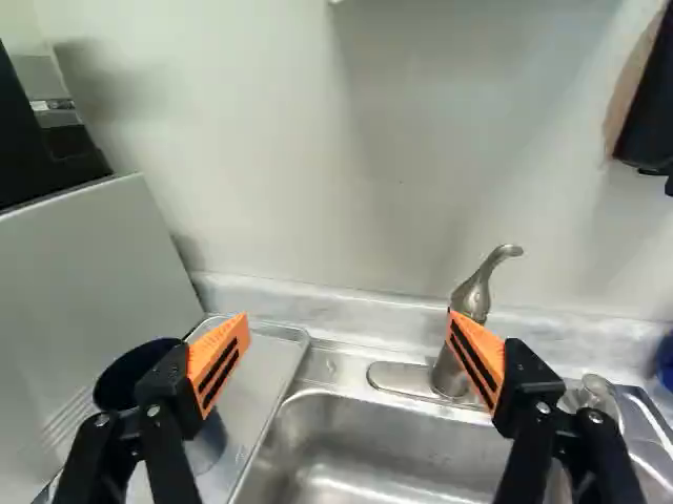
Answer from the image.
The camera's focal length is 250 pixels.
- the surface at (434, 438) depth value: 39.7 cm
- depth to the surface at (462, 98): 29.7 cm
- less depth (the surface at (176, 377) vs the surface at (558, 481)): the surface at (176, 377)
